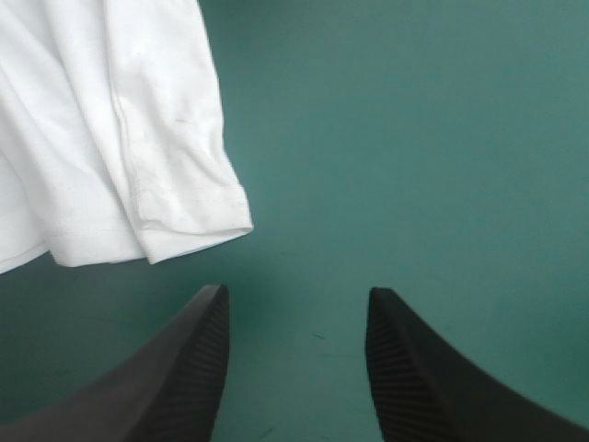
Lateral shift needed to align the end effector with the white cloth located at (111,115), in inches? left 3.8 inches
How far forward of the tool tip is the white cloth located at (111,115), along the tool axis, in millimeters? 134 millimeters
